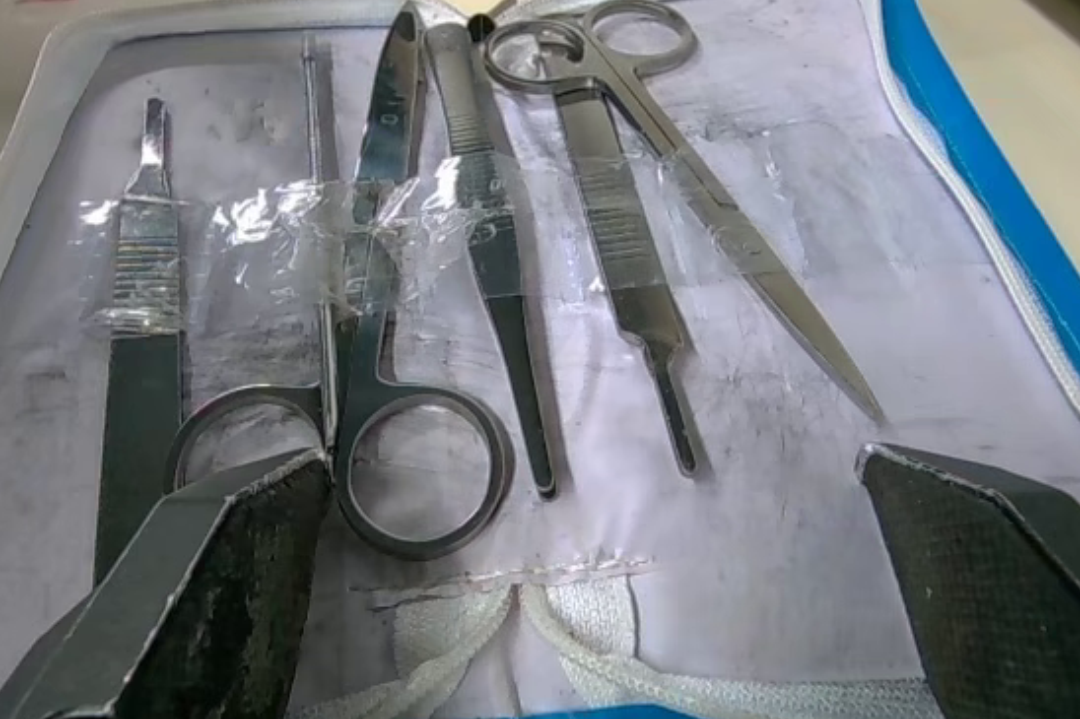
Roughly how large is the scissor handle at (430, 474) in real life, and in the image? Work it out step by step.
Physical size: about 2.3 cm
Edges: (336, 460), (508, 486)
Size in pixels = sqrt((508 - 336)^2 + (486 - 460)^2) = 174 px
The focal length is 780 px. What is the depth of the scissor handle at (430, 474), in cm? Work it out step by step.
Distance = focal length * physical size / size in pixels = 780 * 2.3 / 174 = 10.3 cm
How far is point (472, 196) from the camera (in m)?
0.127
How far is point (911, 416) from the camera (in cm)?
10.4
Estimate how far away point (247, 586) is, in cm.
7.6
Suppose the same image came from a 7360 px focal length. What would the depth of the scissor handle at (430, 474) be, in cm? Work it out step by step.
Distance = focal length * physical size / size in pixels = 7360 * 2.3 / 174 = 97.3 cm
